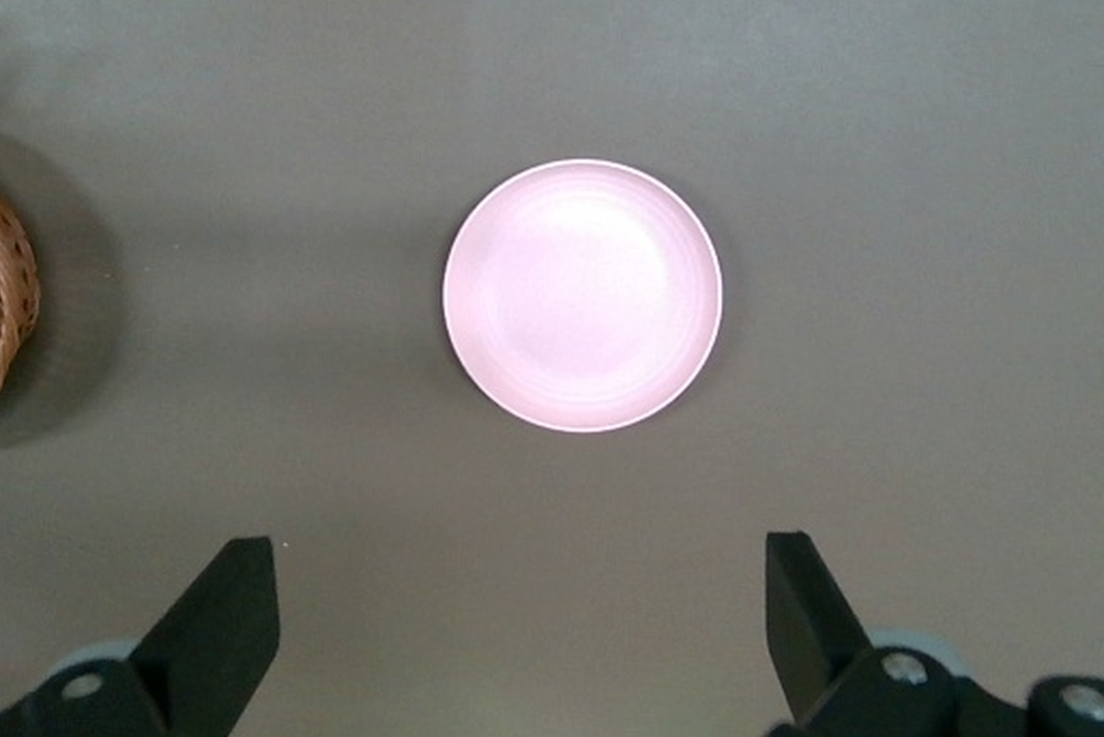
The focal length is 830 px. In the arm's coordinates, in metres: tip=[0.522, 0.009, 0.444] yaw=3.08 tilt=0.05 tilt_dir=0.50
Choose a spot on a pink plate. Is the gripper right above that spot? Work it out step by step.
Pink plate: at (583, 293)
Where the gripper would land: (582, 244)
Offset right in the picture: about 0.000 m
Offset up in the picture: about -0.036 m
Picture right, in the arm's axes = (cos(yaw), sin(yaw)) = (cos(3.08), sin(3.08)) = (-0.998, 0.062)
Picture up, in the arm's axes = (-sin(yaw), cos(yaw)) = (-0.062, -0.998)
Move = offset right * picture right + offset up * picture up = 0.000 * (-0.998, 0.062) + (-0.036) * (-0.062, -0.998) = (0.002, 0.036) m
Target = tip + move = (0.522, 0.009) + (0.002, 0.036) = (0.524, 0.045) m
Length of the move = sqrt(0.002^2 + 0.036^2) = 0.036 m
Lined up (within 0.02 m)? 0.036 >= 0.02, so no
